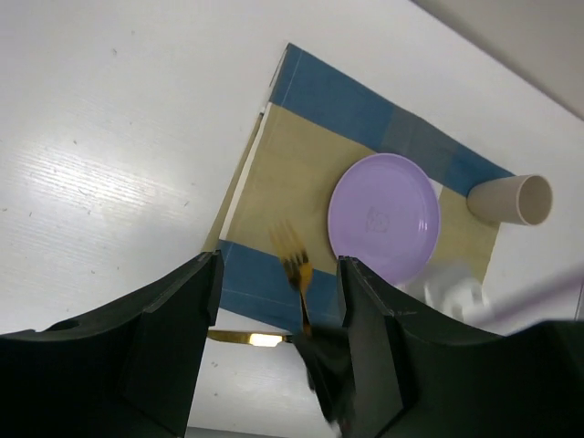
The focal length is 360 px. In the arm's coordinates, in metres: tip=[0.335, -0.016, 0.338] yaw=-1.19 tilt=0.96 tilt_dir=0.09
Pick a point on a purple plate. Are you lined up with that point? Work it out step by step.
Purple plate: pixel (385, 217)
Where the gripper would land if lowered vertically: (189, 240)
Gap right in the image: about 0.291 m
Gap up in the image: about 0.033 m
Image right, in the arm's axes = (cos(yaw), sin(yaw)) = (cos(-1.19), sin(-1.19)) = (0.372, -0.928)
Image up, in the arm's axes = (-sin(yaw), cos(yaw)) = (0.928, 0.372)
Move = gap right * image right + gap up * image up = 0.291 * (0.372, -0.928) + 0.033 * (0.928, 0.372) = (0.139, -0.258) m
New position = tip + move = (0.335, -0.016) + (0.139, -0.258) = (0.474, -0.274) m
Distance to move = sqrt(0.139^2 + (-0.258)^2) = 0.293 m
Lined up (within 0.02 m)? 0.293 >= 0.02, so no
